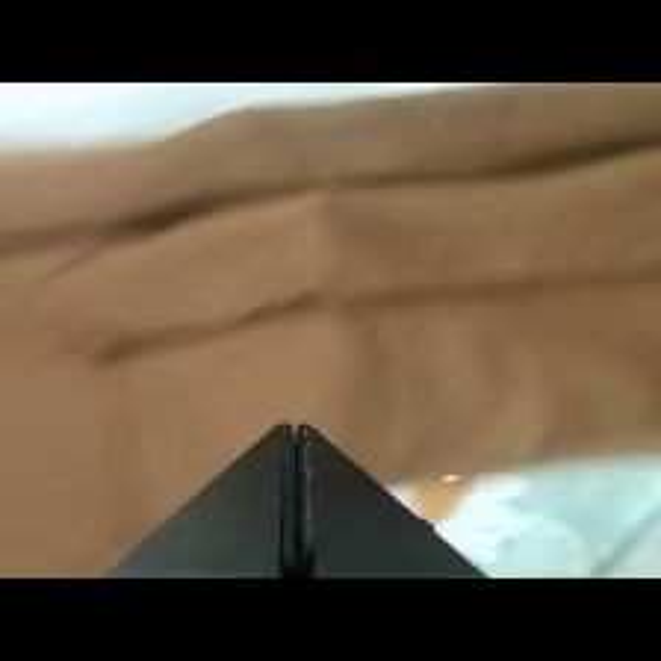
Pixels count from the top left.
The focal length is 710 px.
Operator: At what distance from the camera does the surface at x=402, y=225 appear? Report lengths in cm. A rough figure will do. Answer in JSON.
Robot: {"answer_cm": 31}
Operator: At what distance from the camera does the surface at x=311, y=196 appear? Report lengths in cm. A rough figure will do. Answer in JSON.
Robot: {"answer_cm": 29}
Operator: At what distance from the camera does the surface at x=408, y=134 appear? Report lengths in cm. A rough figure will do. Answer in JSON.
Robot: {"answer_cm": 31}
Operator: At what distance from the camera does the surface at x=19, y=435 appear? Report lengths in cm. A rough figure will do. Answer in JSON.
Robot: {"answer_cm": 25}
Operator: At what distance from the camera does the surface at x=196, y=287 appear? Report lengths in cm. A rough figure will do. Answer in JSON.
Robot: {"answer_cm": 28}
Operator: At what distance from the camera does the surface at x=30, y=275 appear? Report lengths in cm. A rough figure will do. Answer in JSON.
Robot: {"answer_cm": 25}
